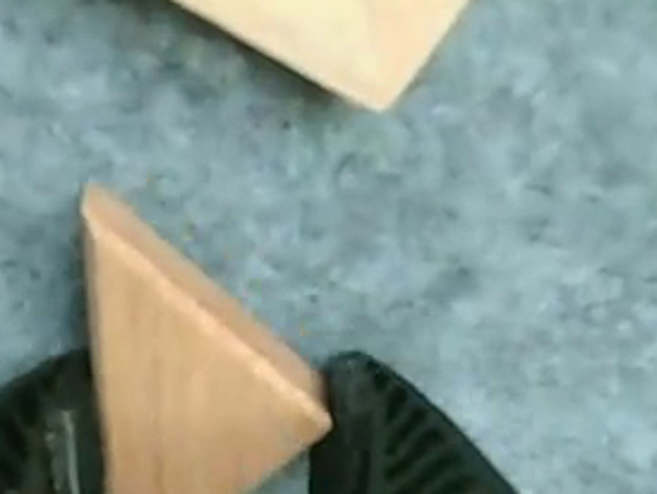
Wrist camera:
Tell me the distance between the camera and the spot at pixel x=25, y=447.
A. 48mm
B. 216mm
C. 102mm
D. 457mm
C
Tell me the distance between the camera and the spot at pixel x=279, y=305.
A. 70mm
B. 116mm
B
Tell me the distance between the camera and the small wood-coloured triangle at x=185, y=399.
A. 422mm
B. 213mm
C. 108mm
C
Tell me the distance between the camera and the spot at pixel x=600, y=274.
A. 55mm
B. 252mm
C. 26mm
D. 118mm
D
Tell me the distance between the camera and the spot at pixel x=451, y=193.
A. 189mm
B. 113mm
B
